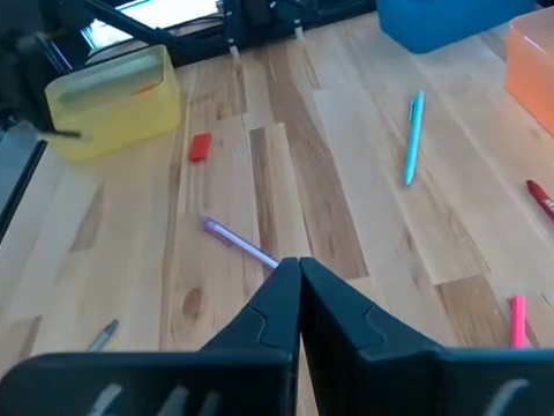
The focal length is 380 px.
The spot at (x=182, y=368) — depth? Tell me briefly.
Close to 3.5 cm.

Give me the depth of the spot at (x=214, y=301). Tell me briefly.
Maybe 32.3 cm.

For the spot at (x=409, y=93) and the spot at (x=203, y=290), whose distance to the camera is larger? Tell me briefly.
The spot at (x=409, y=93) is farther.

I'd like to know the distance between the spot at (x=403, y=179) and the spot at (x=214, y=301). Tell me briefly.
21.1 cm

